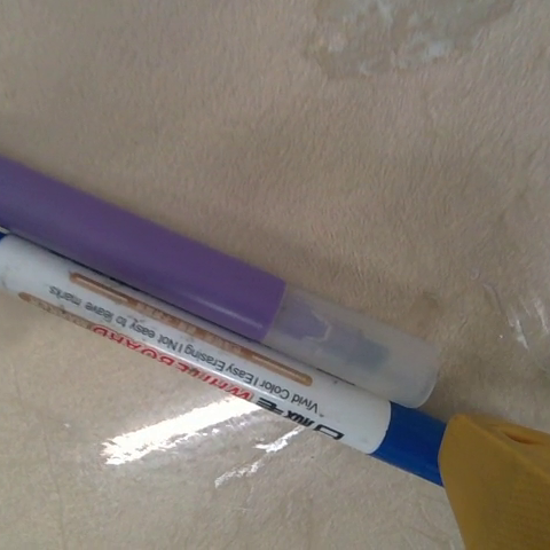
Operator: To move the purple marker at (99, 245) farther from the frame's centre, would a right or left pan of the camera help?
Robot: Right
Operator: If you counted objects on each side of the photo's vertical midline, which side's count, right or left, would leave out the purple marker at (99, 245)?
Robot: Right
